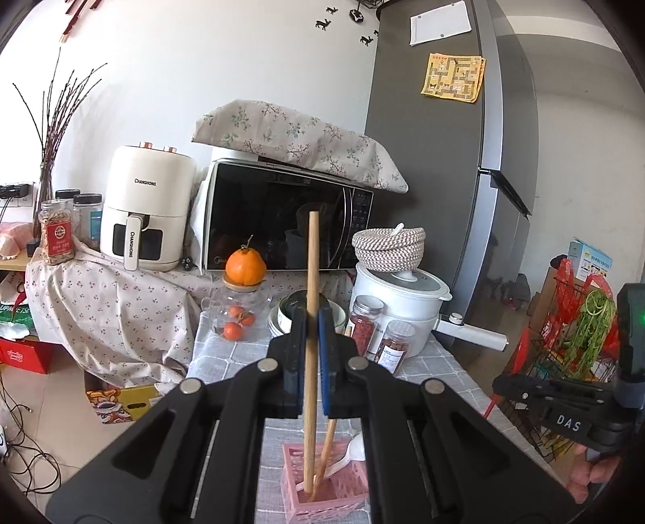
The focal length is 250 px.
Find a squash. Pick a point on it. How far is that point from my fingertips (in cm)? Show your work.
Where the fingertips would meet: pixel (311, 318), depth ~ 13.1 cm
Squash: pixel (245, 268), depth ~ 45.4 cm
Forward = object depth - fingertip depth = 45.4 - 13.1 = 32.3 cm
Right of the fingertips ~ -12.4 cm
Down from the fingertips ~ -0.7 cm
Total distance = sqrt(forward**2 + right**2 + down**2) = sqrt(32.3**2 + (-12.4)**2 + (-0.7)**2) = 34.6 cm
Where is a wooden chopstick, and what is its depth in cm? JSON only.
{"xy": [312, 430], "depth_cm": 11.2}
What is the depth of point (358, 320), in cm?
45.6
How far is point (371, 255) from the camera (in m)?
0.521
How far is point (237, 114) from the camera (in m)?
0.422
